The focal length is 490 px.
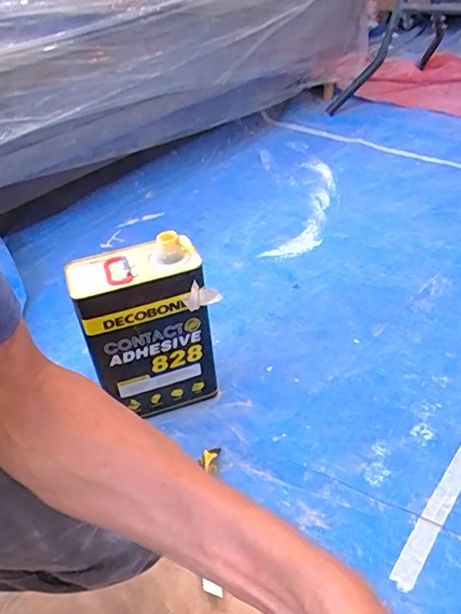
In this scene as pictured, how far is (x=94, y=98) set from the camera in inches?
40.77

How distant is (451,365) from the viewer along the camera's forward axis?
775 mm

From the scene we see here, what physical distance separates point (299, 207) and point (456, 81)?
148.9cm

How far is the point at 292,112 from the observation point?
1612 millimetres

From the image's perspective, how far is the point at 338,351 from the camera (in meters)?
0.816

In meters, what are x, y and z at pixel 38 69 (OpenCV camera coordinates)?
(-0.361, -0.448, 0.921)

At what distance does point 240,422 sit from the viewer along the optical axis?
27.51 inches

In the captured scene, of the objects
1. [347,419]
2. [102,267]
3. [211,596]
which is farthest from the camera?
[347,419]

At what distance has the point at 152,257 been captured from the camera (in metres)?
0.631

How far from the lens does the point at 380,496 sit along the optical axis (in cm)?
60.7

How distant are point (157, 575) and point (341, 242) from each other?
75.2cm

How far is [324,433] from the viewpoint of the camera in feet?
2.214

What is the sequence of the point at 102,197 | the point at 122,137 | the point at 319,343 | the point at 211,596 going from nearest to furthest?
1. the point at 211,596
2. the point at 319,343
3. the point at 122,137
4. the point at 102,197

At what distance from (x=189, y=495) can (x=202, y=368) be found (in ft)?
1.417

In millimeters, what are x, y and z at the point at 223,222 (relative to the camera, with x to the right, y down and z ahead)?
(-16, -203, 1183)

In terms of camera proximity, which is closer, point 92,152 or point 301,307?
point 301,307

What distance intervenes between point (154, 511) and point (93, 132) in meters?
0.954

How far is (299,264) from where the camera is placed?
1010 mm

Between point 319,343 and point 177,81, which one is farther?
point 177,81

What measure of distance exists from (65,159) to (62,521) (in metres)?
0.836

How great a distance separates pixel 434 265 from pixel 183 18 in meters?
0.809

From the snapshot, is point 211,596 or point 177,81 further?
point 177,81

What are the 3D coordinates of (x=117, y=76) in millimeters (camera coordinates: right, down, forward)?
(-244, -502, 1062)
